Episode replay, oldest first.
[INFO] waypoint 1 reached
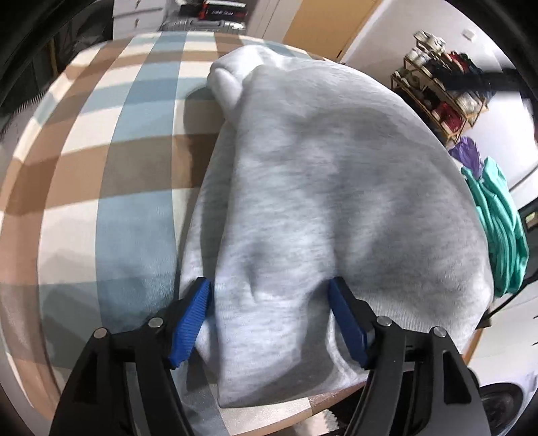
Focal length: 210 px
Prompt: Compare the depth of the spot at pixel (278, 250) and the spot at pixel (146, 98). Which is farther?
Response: the spot at pixel (146, 98)

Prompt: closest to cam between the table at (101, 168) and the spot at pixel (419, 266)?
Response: the spot at pixel (419, 266)

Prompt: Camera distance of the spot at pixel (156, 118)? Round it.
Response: 17 centimetres

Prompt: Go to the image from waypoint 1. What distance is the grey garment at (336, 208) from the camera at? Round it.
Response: 12 centimetres

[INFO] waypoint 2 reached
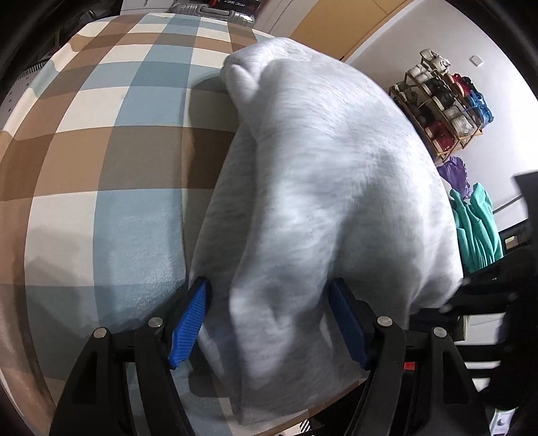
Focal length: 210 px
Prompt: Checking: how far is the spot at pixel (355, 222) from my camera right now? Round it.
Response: 11 centimetres

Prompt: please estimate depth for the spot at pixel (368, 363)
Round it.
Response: 6 centimetres

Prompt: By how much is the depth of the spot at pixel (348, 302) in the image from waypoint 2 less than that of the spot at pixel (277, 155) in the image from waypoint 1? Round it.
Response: 2 centimetres

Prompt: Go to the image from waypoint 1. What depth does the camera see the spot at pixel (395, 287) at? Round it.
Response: 11 centimetres

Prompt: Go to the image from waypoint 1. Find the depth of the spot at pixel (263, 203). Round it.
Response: 12 centimetres

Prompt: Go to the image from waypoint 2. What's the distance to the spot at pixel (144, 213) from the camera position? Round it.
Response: 12 centimetres

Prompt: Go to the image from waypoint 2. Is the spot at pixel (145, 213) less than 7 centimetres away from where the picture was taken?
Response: no

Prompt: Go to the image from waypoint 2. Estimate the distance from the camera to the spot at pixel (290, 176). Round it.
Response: 10 centimetres

